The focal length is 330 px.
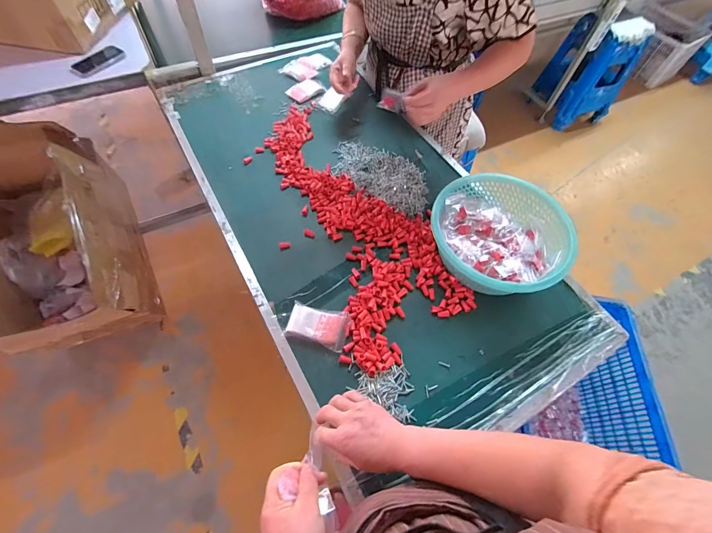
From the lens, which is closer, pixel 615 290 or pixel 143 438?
pixel 143 438

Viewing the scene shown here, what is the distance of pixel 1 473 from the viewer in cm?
105.4

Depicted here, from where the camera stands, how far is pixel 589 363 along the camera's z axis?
62.1cm

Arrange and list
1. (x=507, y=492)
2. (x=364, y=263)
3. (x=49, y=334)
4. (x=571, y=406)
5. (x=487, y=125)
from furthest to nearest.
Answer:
(x=487, y=125) > (x=571, y=406) > (x=49, y=334) > (x=364, y=263) > (x=507, y=492)

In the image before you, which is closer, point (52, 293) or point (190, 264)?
point (52, 293)

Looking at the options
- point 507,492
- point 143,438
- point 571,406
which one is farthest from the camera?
point 571,406

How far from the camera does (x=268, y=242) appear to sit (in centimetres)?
72.6

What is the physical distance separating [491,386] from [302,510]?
383 millimetres

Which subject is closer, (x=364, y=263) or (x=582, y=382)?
(x=364, y=263)

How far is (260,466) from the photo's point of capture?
116.8 cm

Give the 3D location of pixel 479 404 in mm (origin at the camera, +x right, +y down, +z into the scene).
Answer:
(216, 240, 576)

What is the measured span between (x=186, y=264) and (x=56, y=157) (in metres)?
0.633

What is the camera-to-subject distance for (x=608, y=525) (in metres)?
0.253

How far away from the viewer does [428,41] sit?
0.768 meters

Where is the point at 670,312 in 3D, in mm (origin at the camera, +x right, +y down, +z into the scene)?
(1538, 226, 1617)

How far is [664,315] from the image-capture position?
5.281 ft

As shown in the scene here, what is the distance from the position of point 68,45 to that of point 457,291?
4.404 feet

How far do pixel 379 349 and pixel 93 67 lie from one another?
1.230 m

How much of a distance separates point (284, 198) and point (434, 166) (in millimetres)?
398

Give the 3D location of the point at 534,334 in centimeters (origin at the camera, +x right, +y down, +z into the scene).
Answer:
(34.4, 13.0, 63.7)

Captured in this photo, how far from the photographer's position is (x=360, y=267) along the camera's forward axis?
2.294 ft

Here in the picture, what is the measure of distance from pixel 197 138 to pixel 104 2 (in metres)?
0.644

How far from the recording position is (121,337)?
1.318m
